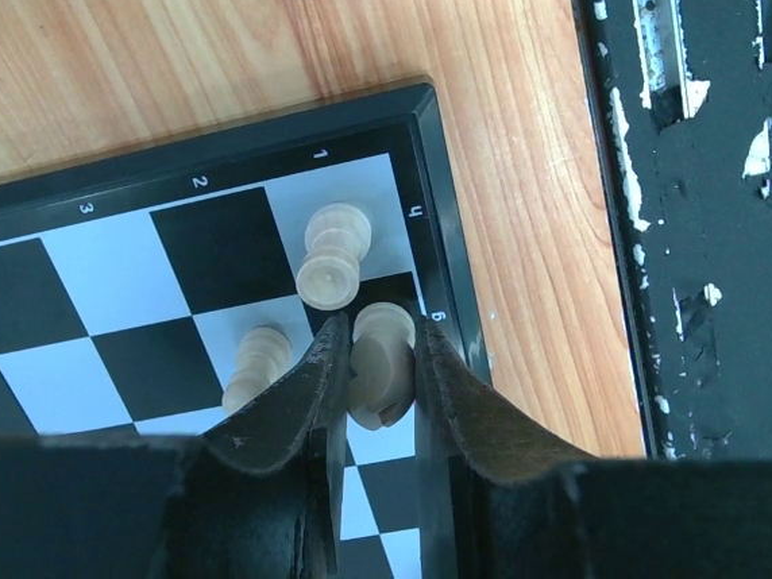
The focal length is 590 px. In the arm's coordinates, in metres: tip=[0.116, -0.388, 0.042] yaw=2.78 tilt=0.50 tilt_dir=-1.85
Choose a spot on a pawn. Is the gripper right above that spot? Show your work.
Pawn: pixel (338, 235)
Where the gripper would land: (384, 329)
Error right in the picture ≈ -0.012 m
Error up in the picture ≈ 0.025 m
Picture right, in the arm's axes = (cos(yaw), sin(yaw)) = (cos(2.78), sin(2.78)) = (-0.935, 0.354)
Picture up, in the arm's axes = (-sin(yaw), cos(yaw)) = (-0.354, -0.935)
Move = error right · picture right + error up · picture up = -0.012 · (-0.935, 0.354) + 0.025 · (-0.354, -0.935) = (0.002, -0.028) m
Goal = tip + move = (0.116, -0.388) + (0.002, -0.028) = (0.118, -0.416) m
Distance to move = √(0.002² + (-0.028)²) = 0.028 m
Lined up (within 0.02 m)? 0.028 ≥ 0.02, so no
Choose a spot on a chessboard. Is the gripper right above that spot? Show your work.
Chessboard: pixel (35, 305)
Where the gripper would land: (384, 329)
Error right in the picture ≈ -0.099 m
Error up in the picture ≈ -0.002 m
Picture right, in the arm's axes = (cos(yaw), sin(yaw)) = (cos(2.78), sin(2.78)) = (-0.935, 0.354)
Picture up, in the arm's axes = (-sin(yaw), cos(yaw)) = (-0.354, -0.935)
Move = error right · picture right + error up · picture up = -0.099 · (-0.935, 0.354) + (-0.002) · (-0.354, -0.935) = (0.093, -0.033) m
Goal = tip + move = (0.116, -0.388) + (0.093, -0.033) = (0.209, -0.421) m
Distance to move = √(0.093² + (-0.033)²) = 0.099 m
Lined up (within 0.02 m)? 0.099 ≥ 0.02, so no
